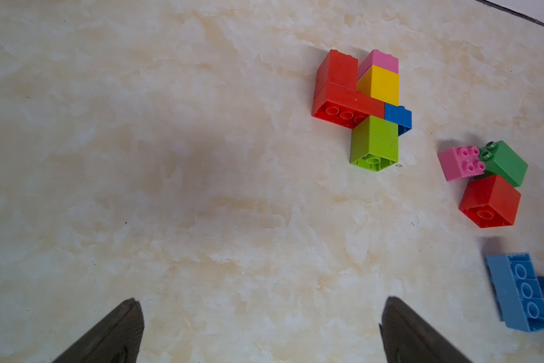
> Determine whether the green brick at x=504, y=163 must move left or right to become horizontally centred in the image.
left
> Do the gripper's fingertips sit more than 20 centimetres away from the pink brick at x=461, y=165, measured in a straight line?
yes
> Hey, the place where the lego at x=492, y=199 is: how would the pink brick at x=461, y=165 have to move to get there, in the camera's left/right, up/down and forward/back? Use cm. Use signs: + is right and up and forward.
[1.4, -3.3, -2.0]
